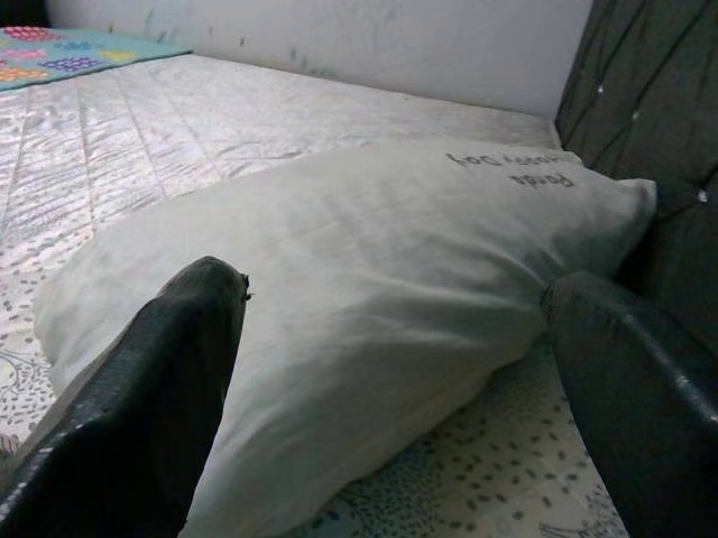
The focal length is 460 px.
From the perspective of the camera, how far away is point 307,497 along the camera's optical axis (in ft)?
0.766

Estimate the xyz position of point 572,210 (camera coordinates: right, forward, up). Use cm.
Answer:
(20.7, 44.5, 5.1)

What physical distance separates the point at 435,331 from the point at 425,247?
0.067 metres

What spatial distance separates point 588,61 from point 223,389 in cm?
118.8

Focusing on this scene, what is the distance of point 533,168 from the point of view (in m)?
0.478

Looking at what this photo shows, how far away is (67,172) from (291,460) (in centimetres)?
68.5

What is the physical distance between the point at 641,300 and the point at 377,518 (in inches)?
11.38

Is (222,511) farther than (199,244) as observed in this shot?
No

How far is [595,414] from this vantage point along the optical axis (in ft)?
0.271

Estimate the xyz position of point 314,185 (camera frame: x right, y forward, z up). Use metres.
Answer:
(-0.036, 0.373, 0.063)

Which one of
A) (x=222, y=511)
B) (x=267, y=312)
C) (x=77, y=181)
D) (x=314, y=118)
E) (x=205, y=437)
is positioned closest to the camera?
(x=205, y=437)

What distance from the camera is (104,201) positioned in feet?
2.109

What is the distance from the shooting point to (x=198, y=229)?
334mm

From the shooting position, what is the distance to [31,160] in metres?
0.728

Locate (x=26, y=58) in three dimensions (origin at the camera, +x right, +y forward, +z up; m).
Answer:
(-0.894, 1.238, 0.548)

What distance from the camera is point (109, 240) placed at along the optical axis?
36.4 centimetres

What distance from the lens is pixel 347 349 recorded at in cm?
25.1

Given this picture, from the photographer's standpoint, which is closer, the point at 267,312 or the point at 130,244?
the point at 267,312

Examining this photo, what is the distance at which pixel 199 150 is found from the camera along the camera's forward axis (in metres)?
0.836

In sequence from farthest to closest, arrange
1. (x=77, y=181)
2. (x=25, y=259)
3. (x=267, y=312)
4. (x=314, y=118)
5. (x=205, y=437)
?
(x=314, y=118) → (x=77, y=181) → (x=25, y=259) → (x=267, y=312) → (x=205, y=437)

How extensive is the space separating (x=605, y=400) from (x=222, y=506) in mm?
181

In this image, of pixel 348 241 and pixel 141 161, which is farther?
pixel 141 161

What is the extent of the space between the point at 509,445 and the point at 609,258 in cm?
22.7
